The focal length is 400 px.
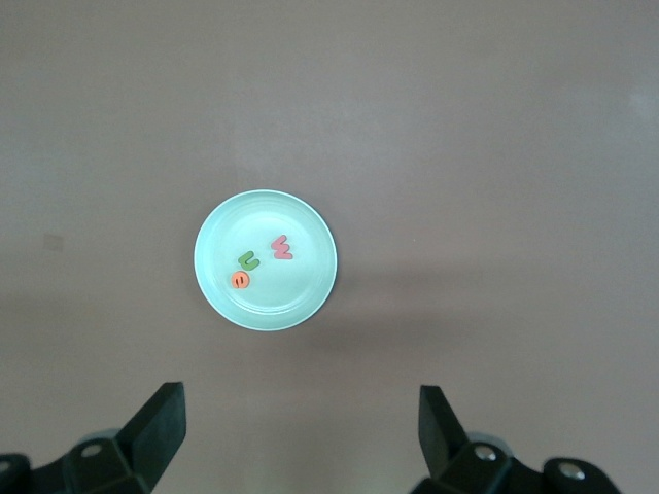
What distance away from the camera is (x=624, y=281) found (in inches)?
22.30

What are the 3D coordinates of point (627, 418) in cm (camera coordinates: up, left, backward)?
(-25.4, -44.2, -59.1)

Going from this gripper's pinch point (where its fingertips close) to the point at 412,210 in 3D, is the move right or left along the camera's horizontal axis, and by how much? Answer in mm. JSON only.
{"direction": "right", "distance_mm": 124}

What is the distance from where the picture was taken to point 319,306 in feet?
1.825

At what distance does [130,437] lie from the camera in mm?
114

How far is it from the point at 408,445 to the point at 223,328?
1.090 ft

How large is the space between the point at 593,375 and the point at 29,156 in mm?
883

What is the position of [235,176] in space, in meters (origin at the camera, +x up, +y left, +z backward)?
(0.102, 0.137, -0.563)

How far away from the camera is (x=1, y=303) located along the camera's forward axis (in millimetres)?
596

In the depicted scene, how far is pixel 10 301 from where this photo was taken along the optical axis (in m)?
0.595

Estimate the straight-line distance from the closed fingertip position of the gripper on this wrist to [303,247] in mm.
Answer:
409

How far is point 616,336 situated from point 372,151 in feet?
1.462

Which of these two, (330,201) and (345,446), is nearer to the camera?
(330,201)

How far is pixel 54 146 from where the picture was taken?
0.565m

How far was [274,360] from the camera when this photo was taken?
596 mm

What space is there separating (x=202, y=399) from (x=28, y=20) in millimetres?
590

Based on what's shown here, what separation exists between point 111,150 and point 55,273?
20.4 cm

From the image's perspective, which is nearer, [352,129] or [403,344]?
[352,129]

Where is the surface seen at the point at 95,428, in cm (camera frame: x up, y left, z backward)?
(-28.2, 37.1, -61.8)

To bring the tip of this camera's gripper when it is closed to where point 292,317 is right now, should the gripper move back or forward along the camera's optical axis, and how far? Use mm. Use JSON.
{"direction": "forward", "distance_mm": 401}

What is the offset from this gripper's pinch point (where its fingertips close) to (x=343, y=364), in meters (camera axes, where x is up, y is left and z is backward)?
(-0.114, -0.028, -0.430)

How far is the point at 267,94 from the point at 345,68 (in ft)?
0.369

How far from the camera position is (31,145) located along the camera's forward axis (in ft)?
1.855

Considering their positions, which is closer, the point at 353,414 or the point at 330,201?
the point at 330,201

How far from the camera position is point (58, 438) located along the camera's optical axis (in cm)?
62.2
